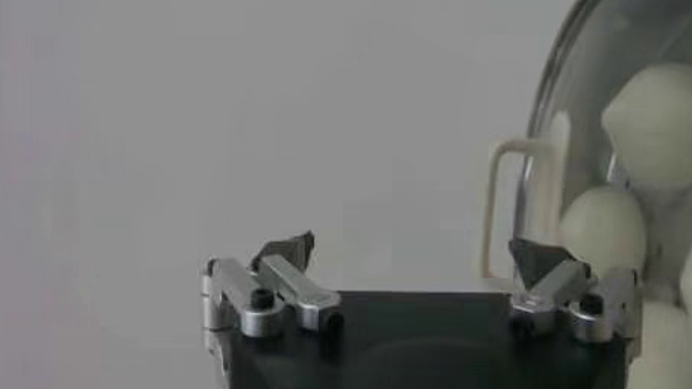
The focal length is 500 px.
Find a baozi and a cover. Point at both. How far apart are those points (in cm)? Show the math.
Baozi: pixel (665, 122), depth ≈ 29.0 cm
Cover: pixel (581, 53), depth ≈ 36.1 cm
Offset in the image plane ≈ 5.4 cm
Depth offset = 36.1 − 29.0 = 7.1 cm
Straight-line distance = √(offset in the image plane² + depth offset²) = √(5.4² + 7.1²) = 8.9 cm
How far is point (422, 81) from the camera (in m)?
0.587
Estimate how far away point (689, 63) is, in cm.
31.2
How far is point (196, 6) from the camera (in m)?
0.574
